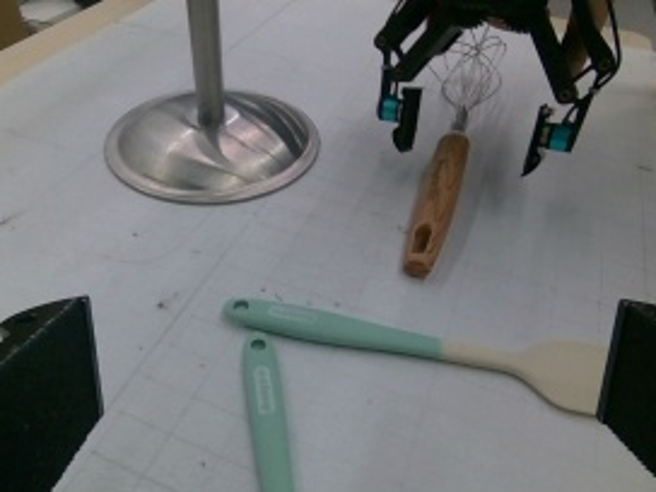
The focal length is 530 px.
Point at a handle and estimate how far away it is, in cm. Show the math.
Pixel: (444, 174)
Opposite edges: (417, 199), (454, 209)
Span in the image = sqrt((454 - 417)^2 + (209 - 199)^2) = 38 px
True span: about 2.2 cm
Distance = focal length * true span / span in the image = 530 * 2.2 / 38 = 30.7 cm
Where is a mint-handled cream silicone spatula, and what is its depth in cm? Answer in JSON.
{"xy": [560, 367], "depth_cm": 24.6}
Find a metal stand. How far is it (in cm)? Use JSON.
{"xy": [213, 145], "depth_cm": 35.5}
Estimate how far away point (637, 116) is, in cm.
41.9
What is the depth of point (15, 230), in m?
0.300
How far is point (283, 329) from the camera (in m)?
0.252
